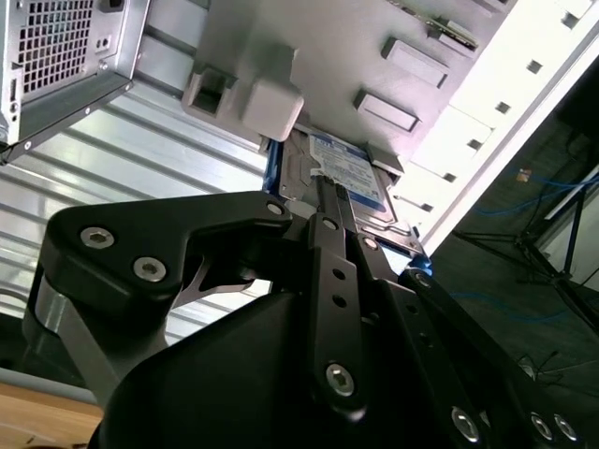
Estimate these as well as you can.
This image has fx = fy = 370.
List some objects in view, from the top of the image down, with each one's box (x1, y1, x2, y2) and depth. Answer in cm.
- metal computer case: [0, 0, 149, 164], 23.1 cm
- black metal stand: [452, 186, 599, 335], 118.5 cm
- blue cable: [450, 293, 599, 324], 155.1 cm

